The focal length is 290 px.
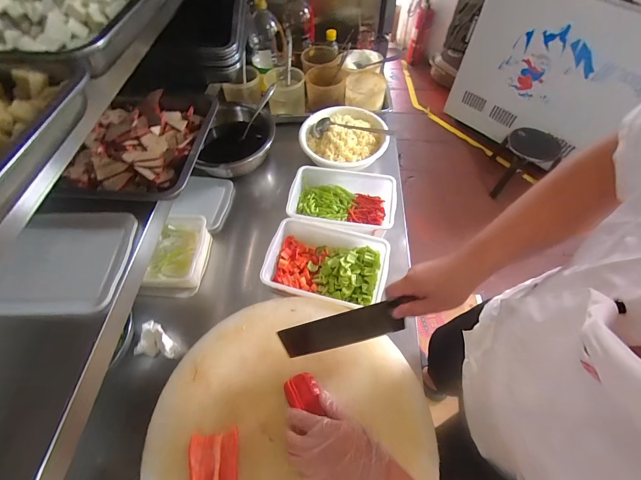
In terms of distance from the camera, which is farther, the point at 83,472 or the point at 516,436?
the point at 83,472

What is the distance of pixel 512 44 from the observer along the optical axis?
1633mm

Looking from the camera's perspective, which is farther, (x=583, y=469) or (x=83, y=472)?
(x=83, y=472)

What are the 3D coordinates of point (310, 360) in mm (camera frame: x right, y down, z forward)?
(-19, 225, 545)

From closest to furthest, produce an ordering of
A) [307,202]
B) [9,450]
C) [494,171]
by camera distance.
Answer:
[9,450] < [307,202] < [494,171]

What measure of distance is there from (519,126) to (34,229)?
7.546 ft

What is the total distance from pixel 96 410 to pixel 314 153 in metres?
0.758

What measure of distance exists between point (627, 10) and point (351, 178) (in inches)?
61.00

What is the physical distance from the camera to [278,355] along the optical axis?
55.2 centimetres

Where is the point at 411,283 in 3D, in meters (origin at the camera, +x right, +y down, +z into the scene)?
(0.139, 0.067, 0.448)

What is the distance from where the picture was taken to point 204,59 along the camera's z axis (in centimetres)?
63.5

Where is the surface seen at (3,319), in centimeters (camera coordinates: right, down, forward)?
(-46.7, 11.7, 42.6)

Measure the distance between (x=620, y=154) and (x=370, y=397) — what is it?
47.7 centimetres

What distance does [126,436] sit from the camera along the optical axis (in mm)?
571

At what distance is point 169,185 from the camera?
549mm

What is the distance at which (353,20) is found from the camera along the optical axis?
1.153 meters

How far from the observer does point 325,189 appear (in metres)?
0.799

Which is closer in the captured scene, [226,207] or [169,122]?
[169,122]

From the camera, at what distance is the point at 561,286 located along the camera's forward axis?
11.57 inches

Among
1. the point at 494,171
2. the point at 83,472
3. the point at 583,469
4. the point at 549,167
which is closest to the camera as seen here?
the point at 583,469

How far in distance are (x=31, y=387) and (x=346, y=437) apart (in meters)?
0.468

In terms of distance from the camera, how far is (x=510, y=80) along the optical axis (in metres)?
1.746

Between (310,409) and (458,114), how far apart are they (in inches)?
88.80
